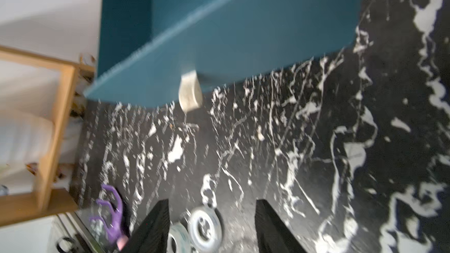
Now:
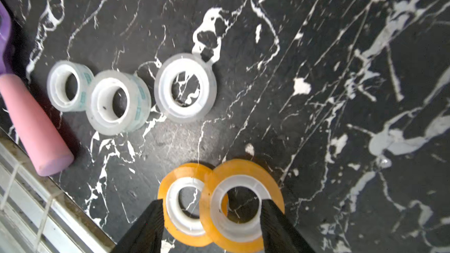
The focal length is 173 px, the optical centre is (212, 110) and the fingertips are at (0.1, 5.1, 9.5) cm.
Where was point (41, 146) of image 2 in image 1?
out of view
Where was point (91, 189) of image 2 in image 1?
out of view
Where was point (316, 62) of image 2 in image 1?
[263, 197]
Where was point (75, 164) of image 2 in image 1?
out of view
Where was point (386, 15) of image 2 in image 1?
[286, 161]
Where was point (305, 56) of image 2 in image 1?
[257, 194]
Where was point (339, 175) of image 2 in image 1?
out of view
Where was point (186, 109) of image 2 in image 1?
[207, 242]
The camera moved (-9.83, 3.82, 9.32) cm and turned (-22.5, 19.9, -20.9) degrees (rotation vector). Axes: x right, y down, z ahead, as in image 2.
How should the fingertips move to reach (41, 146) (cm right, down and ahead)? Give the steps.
Same point in image 1: out of view, so can't triangulate
Depth: about 14.4 cm
Right of the camera: about -14.3 cm
Down from the camera: about 2.8 cm
Offset = (right, down, depth) - fingertips = (-14.3, 2.8, 14.4) - (0.1, 5.1, 9.5) = (-14.4, -2.3, 4.9) cm
Is that point where the fingertips would close? no
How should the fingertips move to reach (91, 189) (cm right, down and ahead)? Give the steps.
Same point in image 1: out of view, so can't triangulate
Depth: about 15.8 cm
Right of the camera: about -11.1 cm
Down from the camera: about 6.8 cm
Offset = (right, down, depth) - fingertips = (-11.1, 6.8, 15.8) - (0.1, 5.1, 9.5) = (-11.2, 1.7, 6.3) cm
Is that point where the fingertips would close? no
